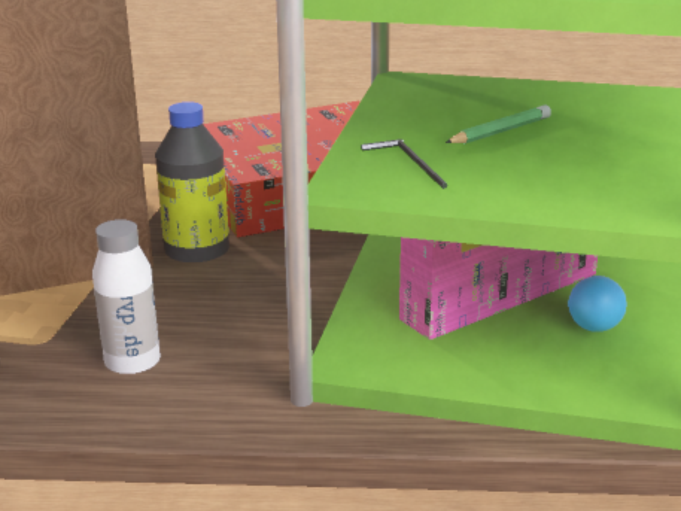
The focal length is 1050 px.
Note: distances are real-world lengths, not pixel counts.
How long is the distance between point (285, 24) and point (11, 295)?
1.350ft

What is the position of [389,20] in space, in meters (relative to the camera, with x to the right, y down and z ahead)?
(0.029, -0.139, 0.626)

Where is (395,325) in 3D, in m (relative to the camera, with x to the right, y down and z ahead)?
(0.043, 0.055, 0.828)

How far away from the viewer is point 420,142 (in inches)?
31.15

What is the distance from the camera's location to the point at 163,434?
2.404 ft

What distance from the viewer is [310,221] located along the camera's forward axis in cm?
69.9

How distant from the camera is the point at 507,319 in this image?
0.83 m

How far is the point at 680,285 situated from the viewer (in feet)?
2.89

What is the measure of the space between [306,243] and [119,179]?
26.3 centimetres

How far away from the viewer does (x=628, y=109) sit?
2.788 ft

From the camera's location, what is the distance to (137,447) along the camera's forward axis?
2.360 feet

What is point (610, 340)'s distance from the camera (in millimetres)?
806

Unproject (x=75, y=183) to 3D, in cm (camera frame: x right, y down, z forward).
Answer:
(-22.4, -6.1, 88.7)

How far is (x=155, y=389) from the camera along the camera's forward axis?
2.563 feet
